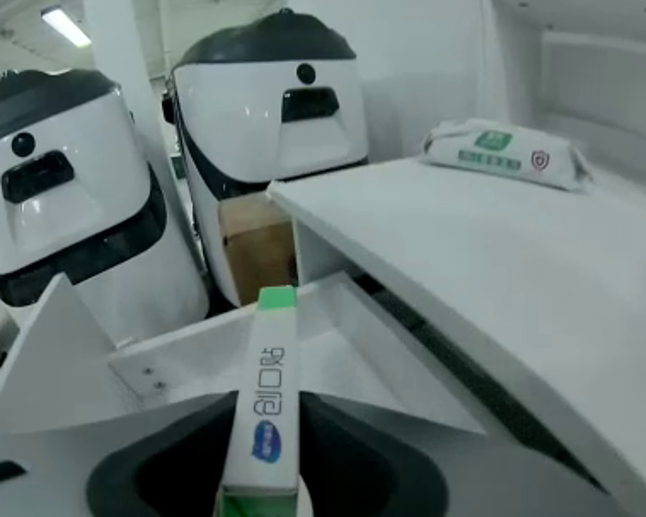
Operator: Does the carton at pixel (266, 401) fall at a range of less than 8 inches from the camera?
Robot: yes
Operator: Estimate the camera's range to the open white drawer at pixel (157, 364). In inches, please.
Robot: 9.5 inches or so.
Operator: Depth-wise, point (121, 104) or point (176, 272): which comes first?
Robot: It looks like point (121, 104) is nearer.
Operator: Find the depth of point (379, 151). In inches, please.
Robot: Point (379, 151) sits about 38.4 inches away.
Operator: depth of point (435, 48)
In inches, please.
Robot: It's roughly 24.2 inches from the lens.
